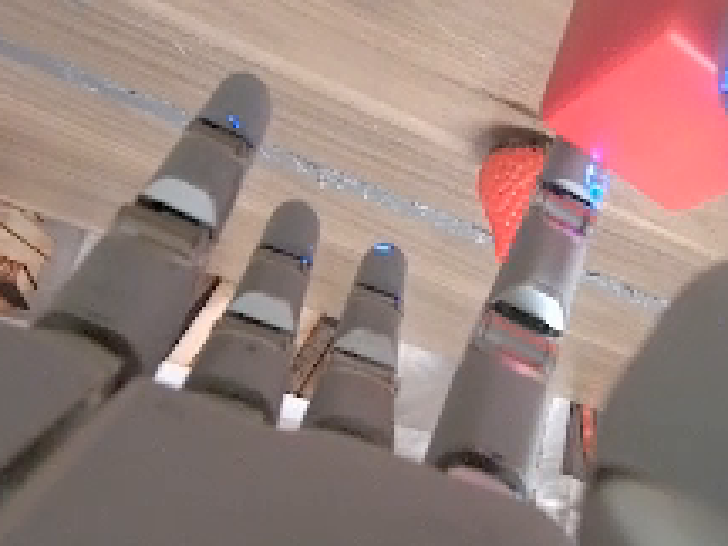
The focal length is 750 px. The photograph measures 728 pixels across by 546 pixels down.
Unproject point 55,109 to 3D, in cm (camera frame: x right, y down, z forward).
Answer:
(-15.6, -7.9, 40.7)

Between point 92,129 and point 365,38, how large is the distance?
20.5 centimetres

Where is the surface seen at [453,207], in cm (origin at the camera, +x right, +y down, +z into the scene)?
(4.7, -3.1, 37.9)

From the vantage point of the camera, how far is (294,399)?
620mm

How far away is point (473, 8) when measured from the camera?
239mm

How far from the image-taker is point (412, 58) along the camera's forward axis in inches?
10.83

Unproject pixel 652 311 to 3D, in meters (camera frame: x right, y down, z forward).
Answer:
(0.172, 0.021, 0.431)

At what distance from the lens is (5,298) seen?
22.99 inches

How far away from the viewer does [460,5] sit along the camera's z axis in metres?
0.240

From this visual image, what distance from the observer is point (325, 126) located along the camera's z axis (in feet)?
1.114

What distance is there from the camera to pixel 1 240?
0.592 m

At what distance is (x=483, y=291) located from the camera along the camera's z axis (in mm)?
478

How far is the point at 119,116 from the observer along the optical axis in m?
0.392
